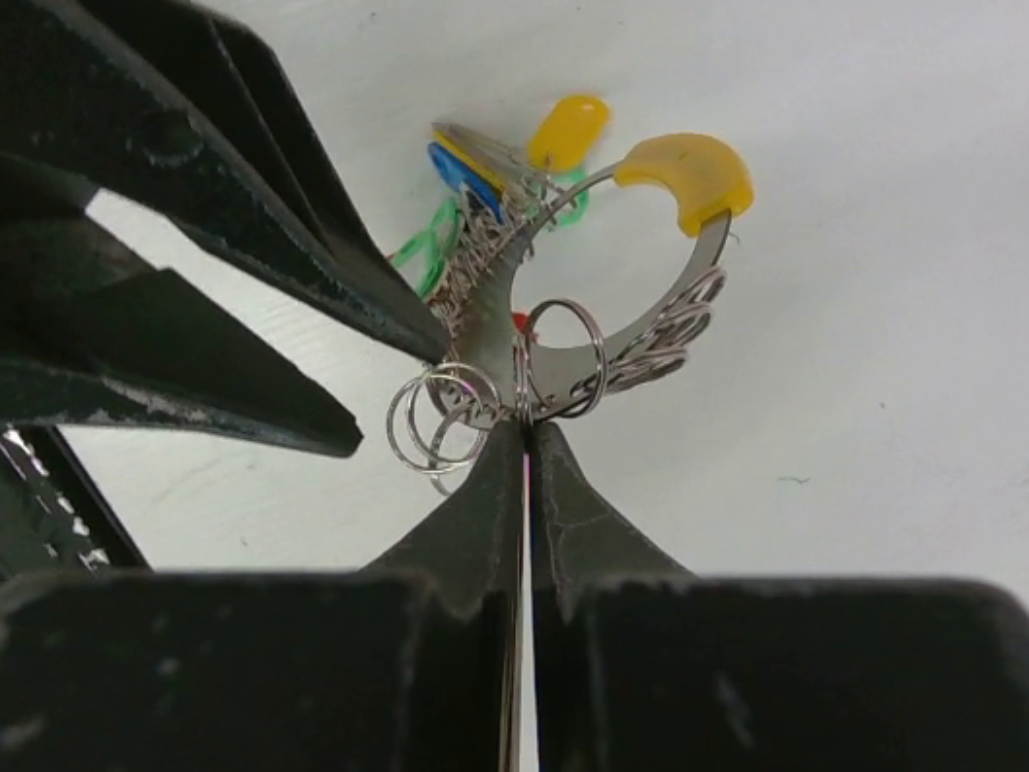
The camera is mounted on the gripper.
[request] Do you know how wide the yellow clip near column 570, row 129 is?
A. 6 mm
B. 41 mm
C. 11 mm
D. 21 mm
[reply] D.
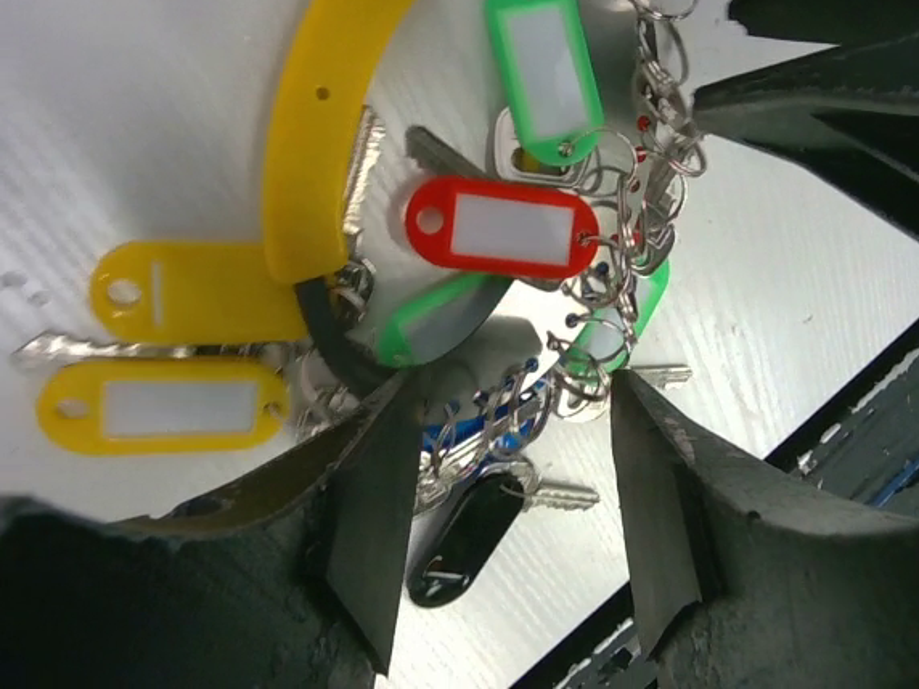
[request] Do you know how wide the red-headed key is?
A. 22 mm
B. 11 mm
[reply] A.
